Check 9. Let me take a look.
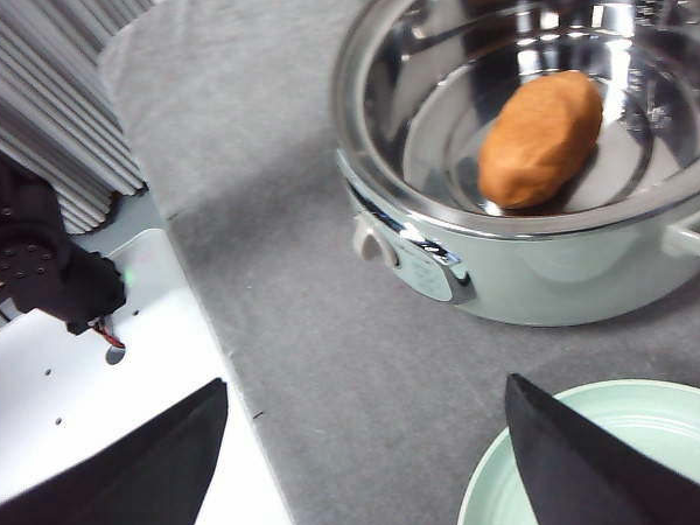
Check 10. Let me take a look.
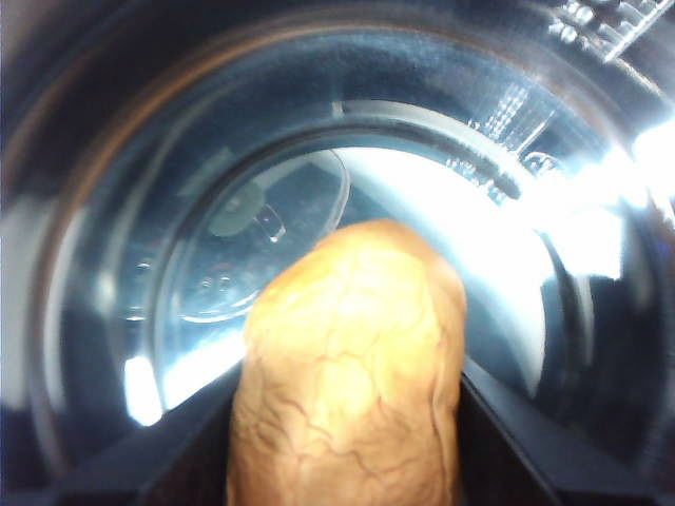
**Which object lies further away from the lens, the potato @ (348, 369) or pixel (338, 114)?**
Pixel (338, 114).

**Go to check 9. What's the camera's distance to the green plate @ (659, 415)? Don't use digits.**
Twenty-nine centimetres.

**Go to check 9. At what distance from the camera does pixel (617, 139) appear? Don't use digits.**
Thirty-five centimetres.

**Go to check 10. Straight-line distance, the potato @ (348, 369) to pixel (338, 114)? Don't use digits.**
Nine centimetres.

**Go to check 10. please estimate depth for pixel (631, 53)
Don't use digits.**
Ten centimetres.

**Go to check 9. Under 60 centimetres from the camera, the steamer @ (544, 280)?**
Yes.

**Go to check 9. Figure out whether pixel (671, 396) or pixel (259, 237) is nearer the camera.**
Pixel (671, 396).

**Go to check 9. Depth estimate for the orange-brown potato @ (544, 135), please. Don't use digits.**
Thirty centimetres.

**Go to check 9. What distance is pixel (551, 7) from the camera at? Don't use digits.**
Thirty-five centimetres.

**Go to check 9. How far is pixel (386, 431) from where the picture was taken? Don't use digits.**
Thirty-five centimetres.

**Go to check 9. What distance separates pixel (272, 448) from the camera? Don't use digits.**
Thirty-eight centimetres.

